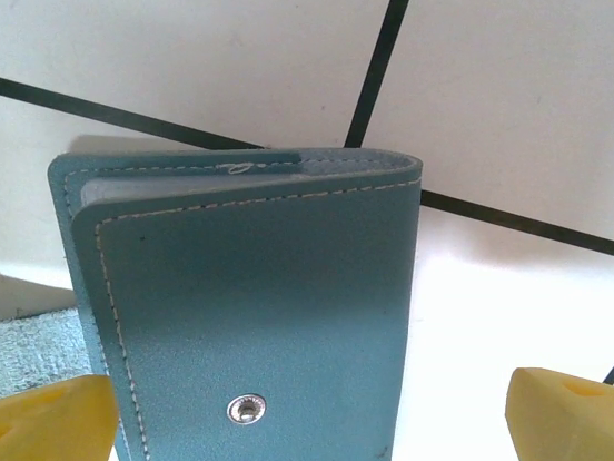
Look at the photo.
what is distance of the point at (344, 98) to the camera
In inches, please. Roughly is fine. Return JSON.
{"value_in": 4}
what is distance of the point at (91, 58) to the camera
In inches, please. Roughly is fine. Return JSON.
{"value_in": 4}
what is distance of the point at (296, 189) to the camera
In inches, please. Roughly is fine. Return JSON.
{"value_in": 3}
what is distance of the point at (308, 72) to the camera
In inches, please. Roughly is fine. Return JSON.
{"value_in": 4}
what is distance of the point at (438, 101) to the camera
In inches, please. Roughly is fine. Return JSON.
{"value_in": 4}
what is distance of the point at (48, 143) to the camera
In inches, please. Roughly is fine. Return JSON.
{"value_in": 4}
